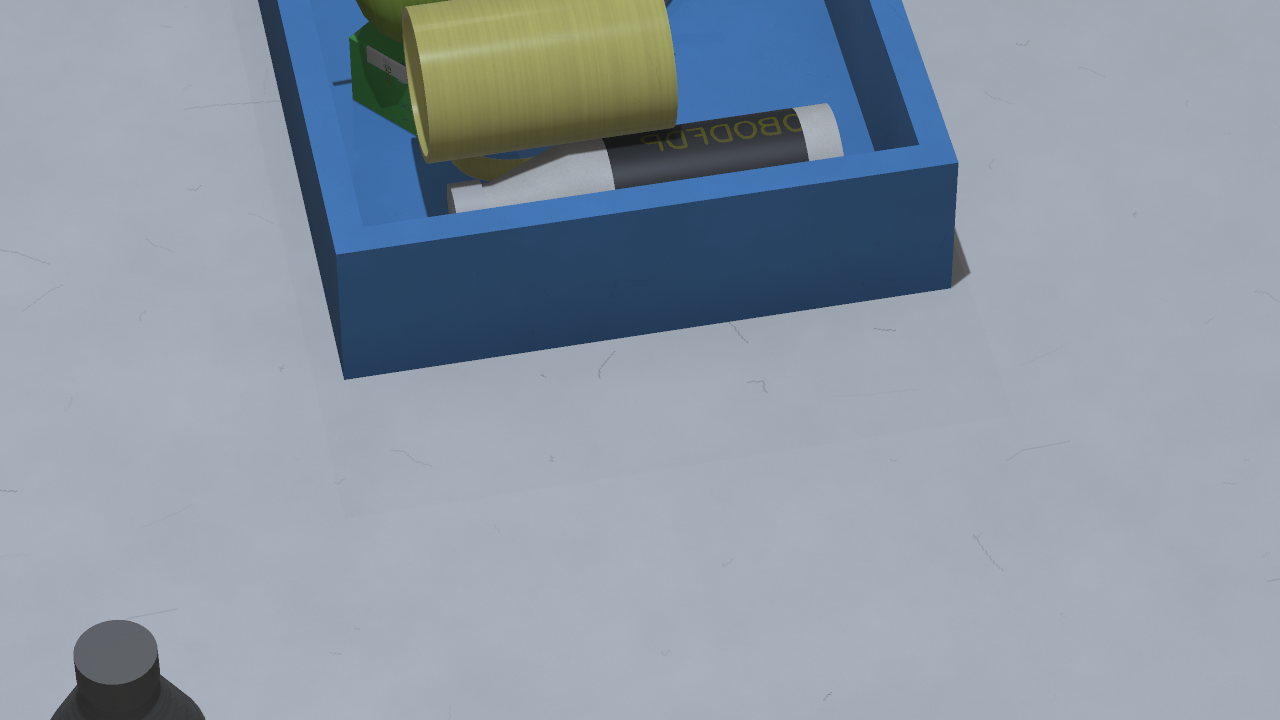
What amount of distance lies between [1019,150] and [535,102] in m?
0.234

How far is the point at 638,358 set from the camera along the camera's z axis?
2177 mm

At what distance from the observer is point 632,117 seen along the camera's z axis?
2170 millimetres

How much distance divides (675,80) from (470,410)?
161 mm

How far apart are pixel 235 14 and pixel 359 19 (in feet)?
0.184

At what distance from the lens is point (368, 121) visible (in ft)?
7.444

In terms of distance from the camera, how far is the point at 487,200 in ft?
7.160

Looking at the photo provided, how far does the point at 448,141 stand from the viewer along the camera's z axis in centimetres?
215.8

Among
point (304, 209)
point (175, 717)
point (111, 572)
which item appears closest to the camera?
point (175, 717)

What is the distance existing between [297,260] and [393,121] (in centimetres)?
8.9

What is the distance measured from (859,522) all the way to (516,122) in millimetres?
220

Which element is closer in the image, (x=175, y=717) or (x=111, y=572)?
(x=175, y=717)

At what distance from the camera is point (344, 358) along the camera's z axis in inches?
85.01

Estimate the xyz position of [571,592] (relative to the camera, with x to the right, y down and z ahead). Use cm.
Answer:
(-2.7, 9.3, 208.9)

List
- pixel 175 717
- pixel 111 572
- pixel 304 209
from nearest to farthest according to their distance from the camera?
1. pixel 175 717
2. pixel 111 572
3. pixel 304 209

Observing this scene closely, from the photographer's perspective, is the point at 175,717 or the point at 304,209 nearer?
the point at 175,717

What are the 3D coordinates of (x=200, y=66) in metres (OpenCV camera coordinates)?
(-0.194, -0.129, 2.297)

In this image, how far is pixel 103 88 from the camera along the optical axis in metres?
2.288

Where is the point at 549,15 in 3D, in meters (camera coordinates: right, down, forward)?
(-0.037, -0.143, 2.158)

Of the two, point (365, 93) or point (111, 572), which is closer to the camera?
point (111, 572)

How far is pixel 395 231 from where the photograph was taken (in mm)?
2123

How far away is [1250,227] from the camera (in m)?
2.228

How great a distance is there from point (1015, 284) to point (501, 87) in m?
0.237
